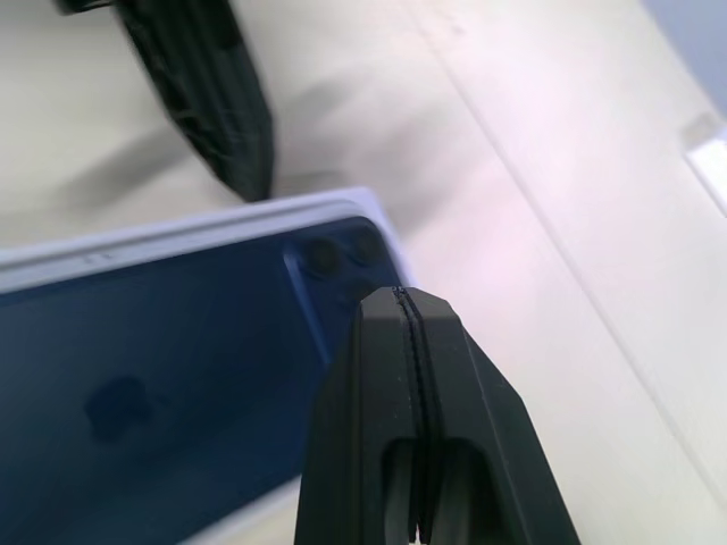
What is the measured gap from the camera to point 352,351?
0.07 m

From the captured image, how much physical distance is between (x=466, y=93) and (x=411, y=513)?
0.25m

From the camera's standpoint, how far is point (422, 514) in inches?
2.45

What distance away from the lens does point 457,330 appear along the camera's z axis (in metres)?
0.07

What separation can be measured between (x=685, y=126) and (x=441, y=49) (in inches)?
9.89

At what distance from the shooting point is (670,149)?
34.9 centimetres

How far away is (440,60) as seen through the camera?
0.863ft

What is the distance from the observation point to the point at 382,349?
68 millimetres

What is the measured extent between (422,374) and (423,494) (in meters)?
0.02

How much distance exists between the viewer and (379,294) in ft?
0.28

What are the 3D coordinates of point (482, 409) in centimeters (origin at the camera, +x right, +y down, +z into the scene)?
(1.7, 1.9, 6.2)

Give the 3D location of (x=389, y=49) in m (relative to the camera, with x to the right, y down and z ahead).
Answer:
(0.017, -0.123, 0.245)

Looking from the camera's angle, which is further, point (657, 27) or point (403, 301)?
point (657, 27)

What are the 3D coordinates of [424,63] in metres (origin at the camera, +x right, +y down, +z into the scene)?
(0.038, -0.120, 0.255)

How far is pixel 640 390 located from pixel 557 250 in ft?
0.28

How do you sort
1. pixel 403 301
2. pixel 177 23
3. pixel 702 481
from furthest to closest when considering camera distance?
pixel 702 481 → pixel 177 23 → pixel 403 301

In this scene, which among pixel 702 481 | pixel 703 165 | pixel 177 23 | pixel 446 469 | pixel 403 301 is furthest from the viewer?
pixel 703 165

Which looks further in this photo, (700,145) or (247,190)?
(700,145)

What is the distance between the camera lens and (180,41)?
0.13 meters

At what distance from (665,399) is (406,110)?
0.674ft

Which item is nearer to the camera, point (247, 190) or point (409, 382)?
point (409, 382)

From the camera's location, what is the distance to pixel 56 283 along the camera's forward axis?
0.10 metres

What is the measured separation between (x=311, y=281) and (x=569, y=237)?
0.19 metres
